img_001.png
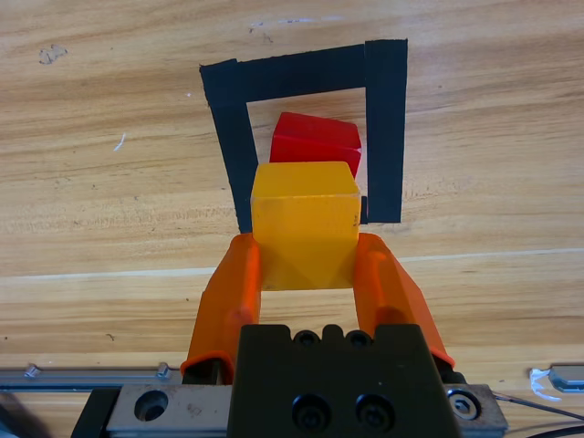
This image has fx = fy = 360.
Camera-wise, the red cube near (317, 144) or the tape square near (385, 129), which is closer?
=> red cube
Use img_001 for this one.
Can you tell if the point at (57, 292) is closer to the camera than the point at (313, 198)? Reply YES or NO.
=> NO
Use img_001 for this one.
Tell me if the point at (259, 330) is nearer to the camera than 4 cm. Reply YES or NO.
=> NO
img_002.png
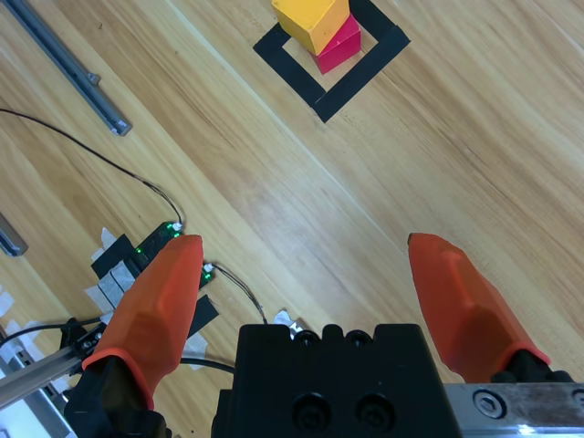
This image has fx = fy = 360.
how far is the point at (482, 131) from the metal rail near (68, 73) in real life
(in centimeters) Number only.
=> 40.4
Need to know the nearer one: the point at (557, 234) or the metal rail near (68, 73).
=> point at (557, 234)
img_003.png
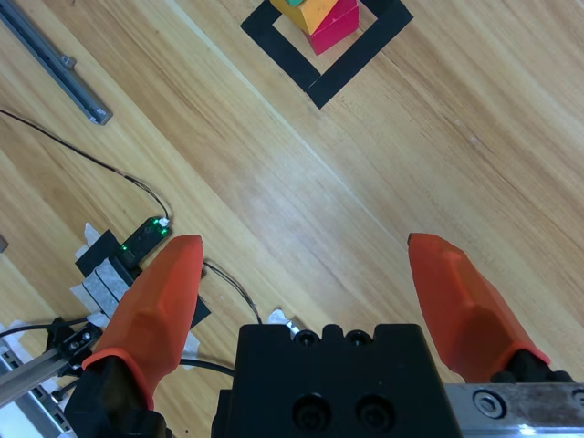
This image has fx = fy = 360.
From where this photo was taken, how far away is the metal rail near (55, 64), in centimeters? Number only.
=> 33.0
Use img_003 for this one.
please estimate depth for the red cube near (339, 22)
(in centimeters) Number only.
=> 26.3
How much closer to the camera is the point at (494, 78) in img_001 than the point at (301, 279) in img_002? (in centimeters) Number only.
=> 17.4
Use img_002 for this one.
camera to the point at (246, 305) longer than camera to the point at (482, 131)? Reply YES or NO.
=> YES
